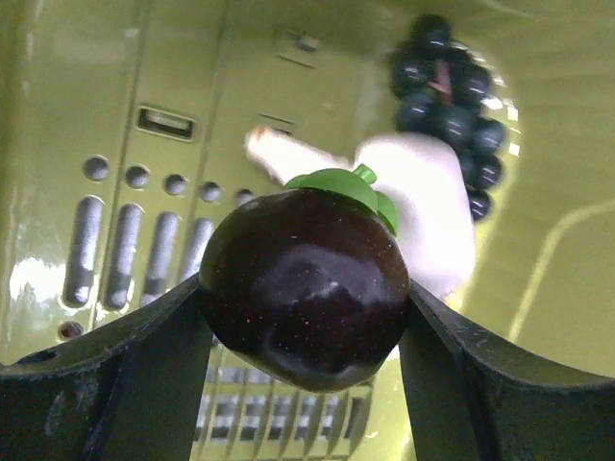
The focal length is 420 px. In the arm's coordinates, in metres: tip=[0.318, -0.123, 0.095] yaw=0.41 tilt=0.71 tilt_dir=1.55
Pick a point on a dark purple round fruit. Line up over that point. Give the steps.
Dark purple round fruit: at (479, 201)
Going straight down, the gripper lands at: (307, 281)
Offset right in the picture ≈ 0.111 m
Offset up in the picture ≈ 0.016 m
Picture right, in the arm's axes = (cos(yaw), sin(yaw)) = (cos(0.41), sin(0.41)) = (0.917, 0.399)
Picture up, in the arm's axes = (-sin(yaw), cos(yaw)) = (-0.399, 0.917)
Move = offset right · picture right + offset up · picture up = 0.111 · (0.917, 0.399) + 0.016 · (-0.399, 0.917) = (0.095, 0.059) m
Goal = tip + move = (0.318, -0.123) + (0.095, 0.059) = (0.413, -0.064) m
Distance to move = √(0.095² + 0.059²) = 0.112 m
Lined up before the move (within 0.02 m)? 0.112 ≥ 0.02, so no
